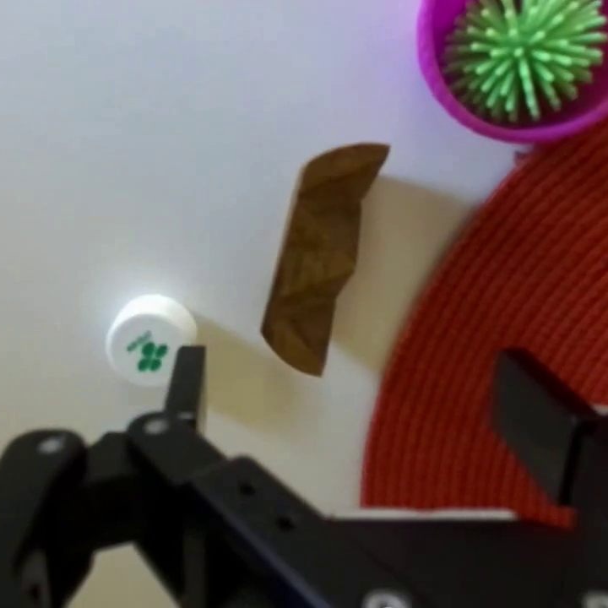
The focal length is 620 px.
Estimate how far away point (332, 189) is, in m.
0.182
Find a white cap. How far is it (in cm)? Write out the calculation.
Location: (152, 330)
Endpoints: (125, 377), (173, 300)
Apparent size = sqrt((173 - 125)^2 + (377 - 300)^2) = 91 px
Physical size ≈ 3.1 cm
Distance from the camera = focal length * physical size / apparent size = 620 * 3.1 / 91 = 21.1 cm
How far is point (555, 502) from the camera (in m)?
0.134
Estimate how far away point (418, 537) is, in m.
0.092
